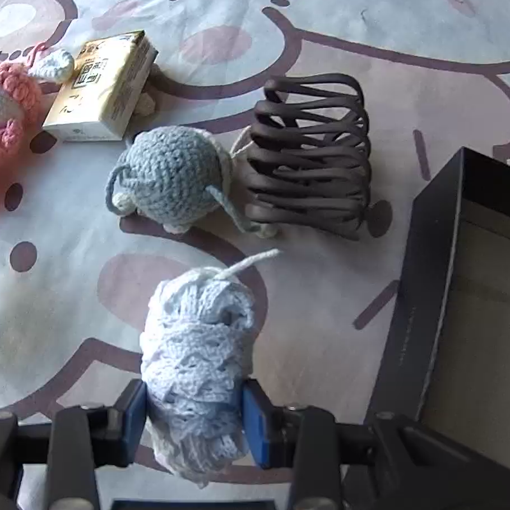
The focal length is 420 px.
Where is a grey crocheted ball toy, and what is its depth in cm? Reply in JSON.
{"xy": [174, 174], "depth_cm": 19.1}
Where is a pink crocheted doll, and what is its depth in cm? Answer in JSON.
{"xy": [6, 96], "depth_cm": 23.5}
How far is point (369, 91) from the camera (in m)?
0.241
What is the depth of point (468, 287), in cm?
20.7
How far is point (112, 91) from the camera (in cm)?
22.4
